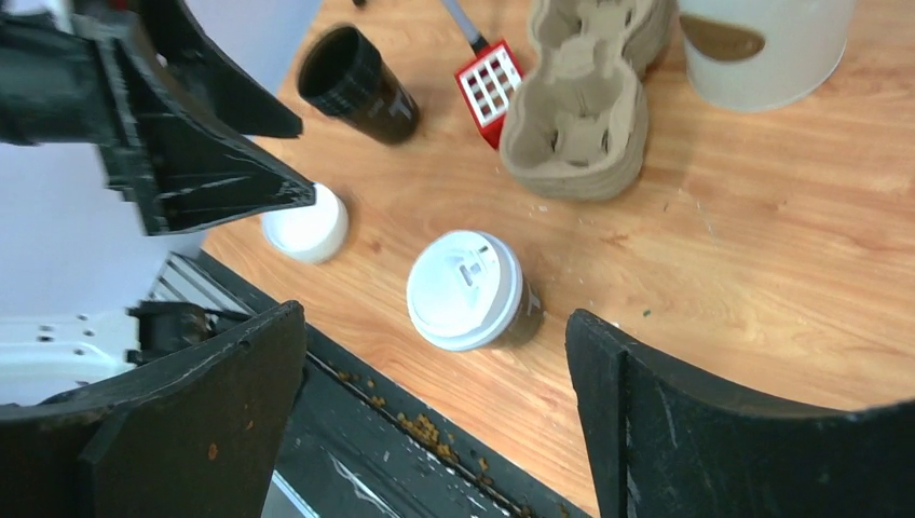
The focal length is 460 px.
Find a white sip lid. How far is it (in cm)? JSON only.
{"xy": [303, 229], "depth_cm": 53.8}
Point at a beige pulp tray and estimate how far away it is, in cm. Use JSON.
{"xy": [576, 118], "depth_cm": 39.5}
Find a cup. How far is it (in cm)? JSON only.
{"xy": [351, 86], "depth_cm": 44.7}
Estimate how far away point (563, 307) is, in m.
0.394
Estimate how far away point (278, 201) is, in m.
0.258
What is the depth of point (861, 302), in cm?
29.3
